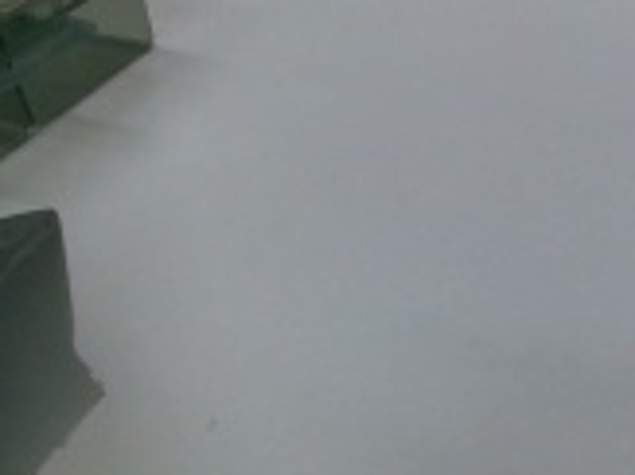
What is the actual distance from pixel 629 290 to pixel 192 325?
0.347 ft

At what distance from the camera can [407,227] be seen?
22.7cm

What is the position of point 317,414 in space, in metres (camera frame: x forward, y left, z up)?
(0.186, -0.001, -0.038)

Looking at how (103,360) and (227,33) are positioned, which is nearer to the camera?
(103,360)

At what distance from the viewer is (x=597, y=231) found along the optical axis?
0.704 ft

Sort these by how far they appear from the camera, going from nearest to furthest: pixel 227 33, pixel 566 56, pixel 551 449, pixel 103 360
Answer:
pixel 551 449 → pixel 103 360 → pixel 566 56 → pixel 227 33

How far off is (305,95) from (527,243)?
0.103 m

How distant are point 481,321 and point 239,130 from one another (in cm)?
11.2

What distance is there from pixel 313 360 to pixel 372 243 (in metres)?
0.040

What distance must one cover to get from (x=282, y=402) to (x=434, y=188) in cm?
8.0

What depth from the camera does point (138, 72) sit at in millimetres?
311

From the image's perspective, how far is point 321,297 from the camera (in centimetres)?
21.3

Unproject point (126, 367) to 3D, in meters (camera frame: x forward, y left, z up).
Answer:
(0.205, 0.044, -0.030)

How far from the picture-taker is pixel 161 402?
0.195 metres

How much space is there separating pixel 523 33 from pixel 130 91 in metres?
0.141

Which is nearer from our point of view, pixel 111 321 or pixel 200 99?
pixel 111 321

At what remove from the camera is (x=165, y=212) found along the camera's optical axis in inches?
9.70

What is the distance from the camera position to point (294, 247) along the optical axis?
22.8 centimetres

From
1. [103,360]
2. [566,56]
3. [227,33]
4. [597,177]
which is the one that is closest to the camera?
[103,360]

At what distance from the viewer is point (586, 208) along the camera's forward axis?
8.74 inches

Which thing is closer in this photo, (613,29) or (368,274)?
(368,274)

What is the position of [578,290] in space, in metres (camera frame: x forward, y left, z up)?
(0.200, -0.063, -0.013)

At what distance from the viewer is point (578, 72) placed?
272mm
